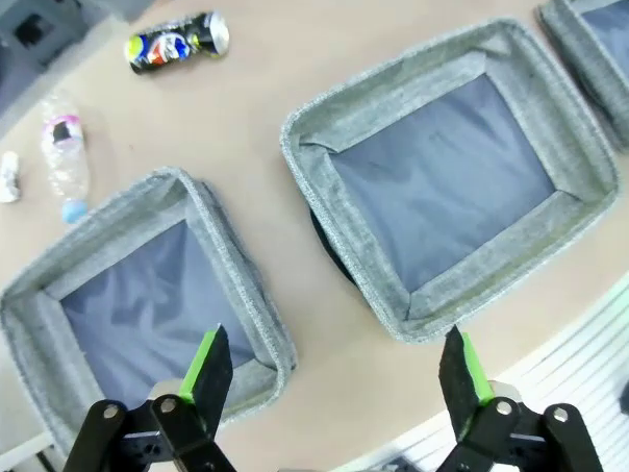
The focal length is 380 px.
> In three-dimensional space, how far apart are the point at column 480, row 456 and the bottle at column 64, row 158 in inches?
17.8 in
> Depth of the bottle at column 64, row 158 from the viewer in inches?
14.0 in
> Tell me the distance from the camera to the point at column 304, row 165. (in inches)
14.3 in
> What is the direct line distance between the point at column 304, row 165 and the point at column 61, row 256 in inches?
10.5 in
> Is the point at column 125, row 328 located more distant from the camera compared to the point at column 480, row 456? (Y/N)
Y
